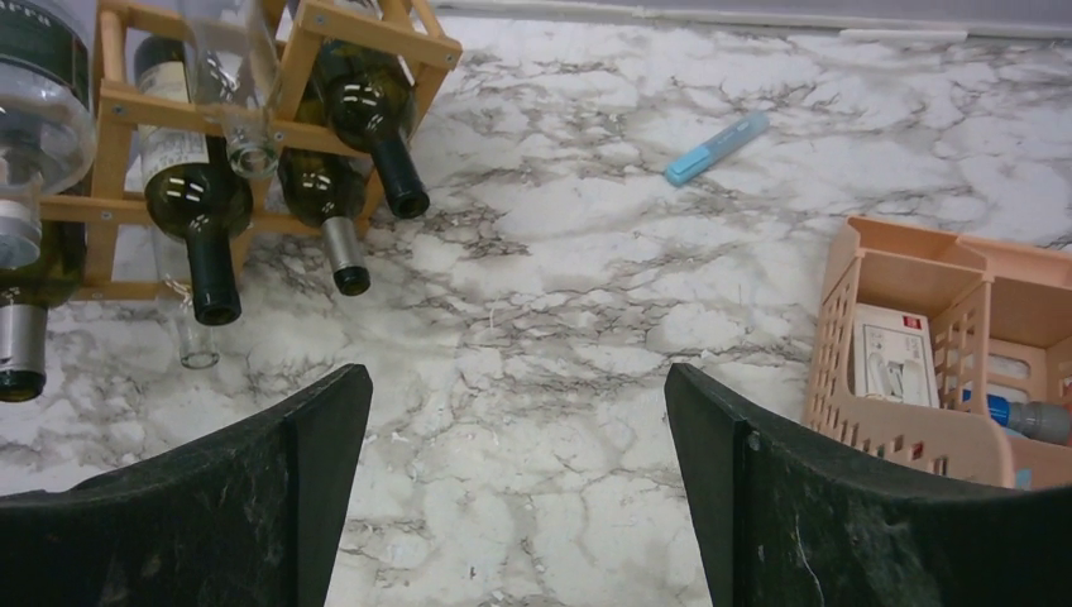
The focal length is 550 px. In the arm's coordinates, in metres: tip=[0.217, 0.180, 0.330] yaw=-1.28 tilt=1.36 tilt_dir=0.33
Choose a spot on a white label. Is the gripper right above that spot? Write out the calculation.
White label: pixel (172, 146)
Where the gripper would land: (606, 518)
Offset right in the picture ≈ -0.297 m
Offset up in the picture ≈ 0.246 m
Picture right, in the arm's axes = (cos(yaw), sin(yaw)) = (cos(-1.28), sin(-1.28)) = (0.287, -0.958)
Picture up, in the arm's axes = (-sin(yaw), cos(yaw)) = (0.958, 0.287)
Move = offset right × picture right + offset up × picture up = -0.297 × (0.287, -0.958) + 0.246 × (0.958, 0.287) = (0.150, 0.355) m
Goal = tip + move = (0.217, 0.180) + (0.150, 0.355) = (0.367, 0.535) m
Distance to move = √(0.150² + 0.355²) = 0.385 m
Lined up (within 0.02 m)? 0.385 ≥ 0.02, so no
